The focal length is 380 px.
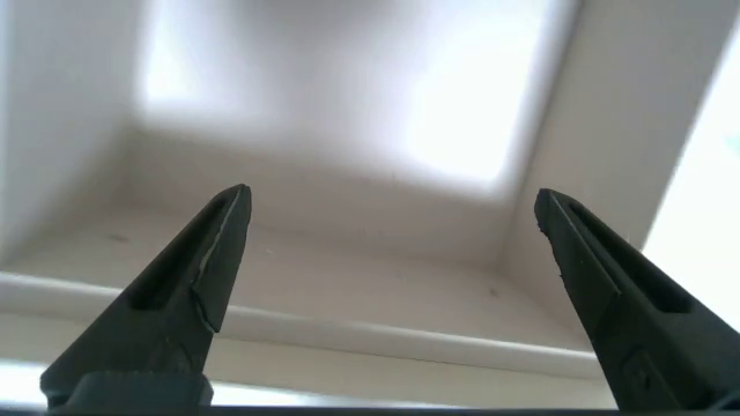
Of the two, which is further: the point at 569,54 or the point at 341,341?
the point at 569,54

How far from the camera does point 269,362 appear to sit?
16.7 cm

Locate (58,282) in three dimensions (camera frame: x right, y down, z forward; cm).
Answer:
(-13.9, 3.3, 16.8)

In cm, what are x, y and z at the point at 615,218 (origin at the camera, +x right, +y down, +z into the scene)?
(15.3, 0.7, 23.6)

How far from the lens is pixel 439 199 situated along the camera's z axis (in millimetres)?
342

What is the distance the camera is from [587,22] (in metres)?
0.29

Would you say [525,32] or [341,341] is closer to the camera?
[341,341]

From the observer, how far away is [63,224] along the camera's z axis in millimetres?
211

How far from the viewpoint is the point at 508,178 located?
348 millimetres

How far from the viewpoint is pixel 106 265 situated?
19.1cm

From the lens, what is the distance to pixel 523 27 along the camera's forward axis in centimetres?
32.5

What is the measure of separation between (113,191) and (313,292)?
0.545 ft

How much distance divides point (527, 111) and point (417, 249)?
0.16 metres

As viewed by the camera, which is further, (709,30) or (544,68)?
(544,68)

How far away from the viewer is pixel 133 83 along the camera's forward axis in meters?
0.26

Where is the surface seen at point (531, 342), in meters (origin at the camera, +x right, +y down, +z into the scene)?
(0.091, 0.076, 0.214)

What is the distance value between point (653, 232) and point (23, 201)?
326mm

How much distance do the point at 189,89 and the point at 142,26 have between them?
48mm

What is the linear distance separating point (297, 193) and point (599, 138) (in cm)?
22.8

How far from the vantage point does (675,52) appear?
0.712 ft

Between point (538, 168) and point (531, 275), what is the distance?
0.09 meters
